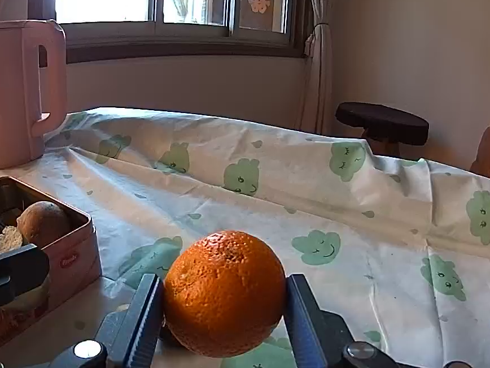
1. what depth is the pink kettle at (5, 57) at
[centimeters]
38.4
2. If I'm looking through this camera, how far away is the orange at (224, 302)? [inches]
4.0
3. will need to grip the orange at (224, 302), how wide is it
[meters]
0.039
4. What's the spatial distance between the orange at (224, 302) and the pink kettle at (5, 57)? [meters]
0.465
